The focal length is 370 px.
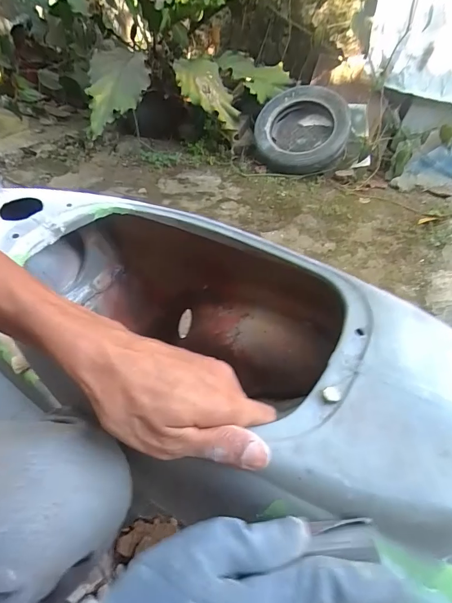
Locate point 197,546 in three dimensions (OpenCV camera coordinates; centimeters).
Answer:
(-1.8, 15.5, 23.2)

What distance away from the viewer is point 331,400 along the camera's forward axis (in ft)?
0.910

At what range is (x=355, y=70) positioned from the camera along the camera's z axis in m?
1.517

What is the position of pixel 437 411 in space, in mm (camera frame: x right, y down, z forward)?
(156, 81, 272)

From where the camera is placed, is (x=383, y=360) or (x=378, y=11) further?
(x=378, y=11)

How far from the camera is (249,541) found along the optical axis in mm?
231

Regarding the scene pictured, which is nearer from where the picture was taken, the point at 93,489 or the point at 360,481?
the point at 360,481

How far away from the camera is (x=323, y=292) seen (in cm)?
43.6

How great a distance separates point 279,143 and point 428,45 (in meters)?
0.618

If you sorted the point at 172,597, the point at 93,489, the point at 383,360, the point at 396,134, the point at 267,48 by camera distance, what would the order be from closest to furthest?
the point at 172,597 → the point at 93,489 → the point at 383,360 → the point at 396,134 → the point at 267,48

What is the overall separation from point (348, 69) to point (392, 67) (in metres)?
0.195

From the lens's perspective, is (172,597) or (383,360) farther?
(383,360)

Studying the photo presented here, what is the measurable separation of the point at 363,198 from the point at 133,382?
4.431 feet

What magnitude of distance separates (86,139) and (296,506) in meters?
1.671

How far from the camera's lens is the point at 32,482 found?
25.5cm

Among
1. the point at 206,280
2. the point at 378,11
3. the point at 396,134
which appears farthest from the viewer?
the point at 396,134

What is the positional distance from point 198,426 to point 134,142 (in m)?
1.576

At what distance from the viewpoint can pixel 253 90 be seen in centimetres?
164.9

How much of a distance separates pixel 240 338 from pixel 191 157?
126.9cm

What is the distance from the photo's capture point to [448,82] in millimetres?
1354

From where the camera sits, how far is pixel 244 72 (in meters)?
1.628

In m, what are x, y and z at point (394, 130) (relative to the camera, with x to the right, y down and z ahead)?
(0.687, -0.696, 1.499)

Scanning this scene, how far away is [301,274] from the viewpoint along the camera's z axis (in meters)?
0.443
